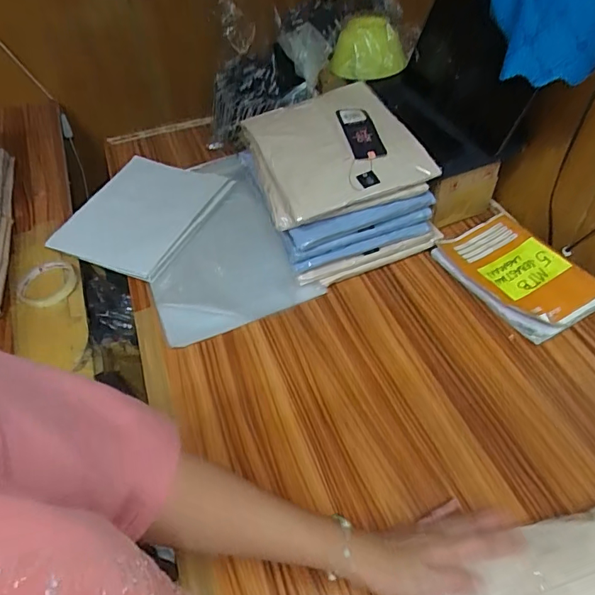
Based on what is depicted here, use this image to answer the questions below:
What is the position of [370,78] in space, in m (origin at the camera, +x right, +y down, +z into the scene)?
(0.125, -0.373, 0.807)

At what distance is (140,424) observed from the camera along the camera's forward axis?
0.355m

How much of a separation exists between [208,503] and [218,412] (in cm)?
23.4

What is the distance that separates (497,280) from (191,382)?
1.475 feet

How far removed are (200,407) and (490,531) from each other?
35.0 centimetres

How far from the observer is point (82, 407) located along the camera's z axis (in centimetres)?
31.8

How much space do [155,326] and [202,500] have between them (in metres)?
0.368

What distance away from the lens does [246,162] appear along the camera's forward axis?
0.799m

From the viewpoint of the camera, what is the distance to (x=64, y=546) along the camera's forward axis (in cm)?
19.6

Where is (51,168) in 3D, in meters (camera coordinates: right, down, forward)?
(-0.712, -0.372, 1.369)

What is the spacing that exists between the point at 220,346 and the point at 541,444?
407mm

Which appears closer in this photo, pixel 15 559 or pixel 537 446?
pixel 15 559

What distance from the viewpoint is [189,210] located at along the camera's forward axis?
2.638ft

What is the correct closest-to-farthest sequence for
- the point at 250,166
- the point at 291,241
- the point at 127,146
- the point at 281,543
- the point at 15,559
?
the point at 15,559, the point at 281,543, the point at 291,241, the point at 250,166, the point at 127,146

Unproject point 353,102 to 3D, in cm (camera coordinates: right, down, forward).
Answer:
(8.6, -29.9, 72.7)

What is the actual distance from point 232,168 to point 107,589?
77.7cm

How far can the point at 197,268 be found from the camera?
718 mm

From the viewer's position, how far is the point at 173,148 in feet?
3.407

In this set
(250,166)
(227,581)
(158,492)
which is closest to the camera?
(158,492)

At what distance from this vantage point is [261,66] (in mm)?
860

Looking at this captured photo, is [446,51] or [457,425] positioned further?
[446,51]

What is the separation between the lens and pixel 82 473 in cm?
28.0

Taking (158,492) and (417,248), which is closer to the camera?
(158,492)
